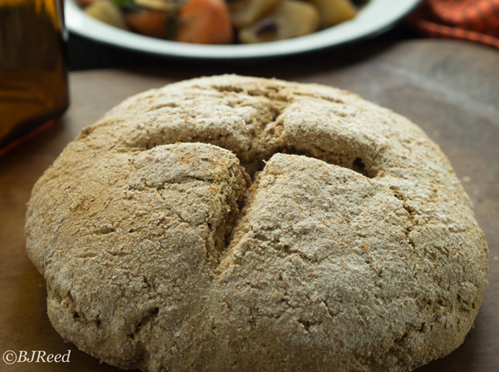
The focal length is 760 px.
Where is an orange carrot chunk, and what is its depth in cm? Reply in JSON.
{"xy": [149, 22], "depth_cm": 49.4}
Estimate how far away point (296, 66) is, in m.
0.481
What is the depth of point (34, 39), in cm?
38.8
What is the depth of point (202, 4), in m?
0.480
